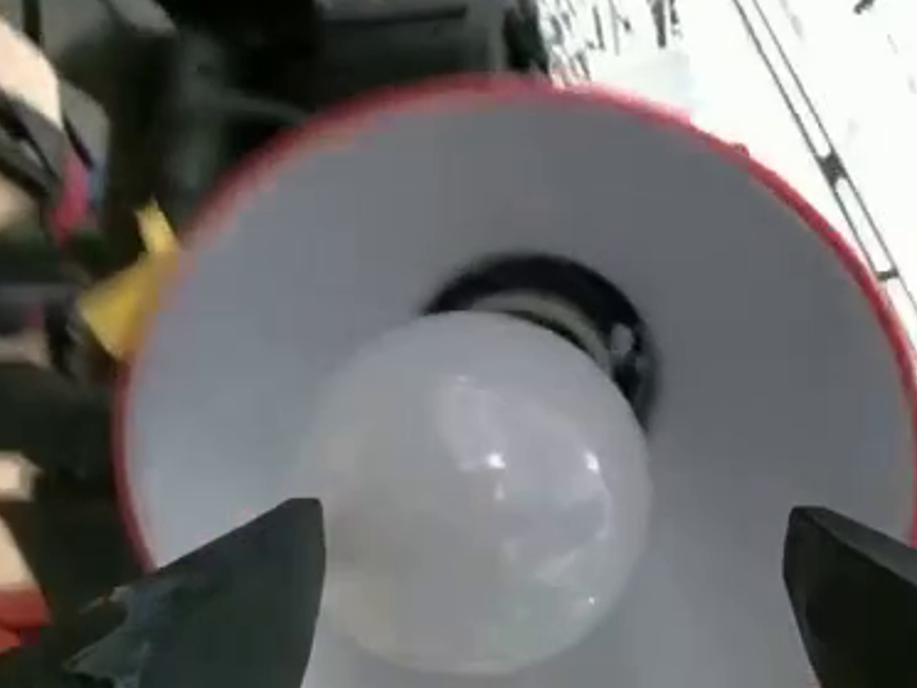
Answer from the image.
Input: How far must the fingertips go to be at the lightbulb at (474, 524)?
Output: 1.5 cm
